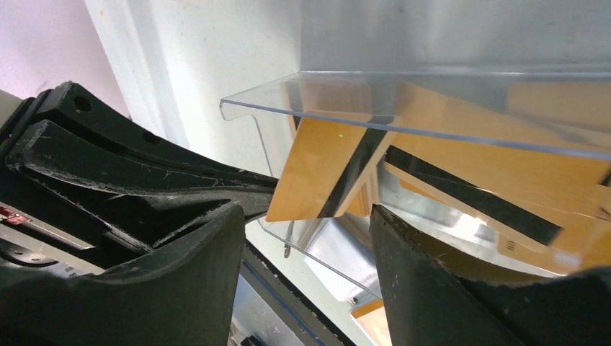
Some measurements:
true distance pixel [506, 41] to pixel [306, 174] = 10.4 centimeters
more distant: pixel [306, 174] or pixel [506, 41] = Pixel [306, 174]
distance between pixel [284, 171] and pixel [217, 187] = 3.6 centimeters
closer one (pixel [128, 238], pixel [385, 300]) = Pixel [385, 300]
